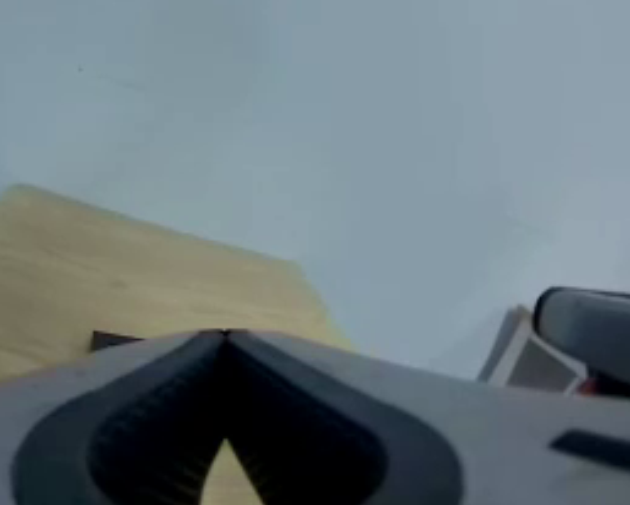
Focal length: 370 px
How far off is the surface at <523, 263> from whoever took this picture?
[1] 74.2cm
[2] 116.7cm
2
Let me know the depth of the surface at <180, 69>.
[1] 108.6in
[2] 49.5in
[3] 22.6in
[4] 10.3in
3
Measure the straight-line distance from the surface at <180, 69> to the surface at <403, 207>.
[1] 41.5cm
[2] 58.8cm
2
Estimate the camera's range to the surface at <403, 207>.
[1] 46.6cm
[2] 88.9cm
2
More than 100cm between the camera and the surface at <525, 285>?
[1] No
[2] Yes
2
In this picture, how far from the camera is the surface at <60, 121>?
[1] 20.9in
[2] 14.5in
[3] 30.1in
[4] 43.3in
1
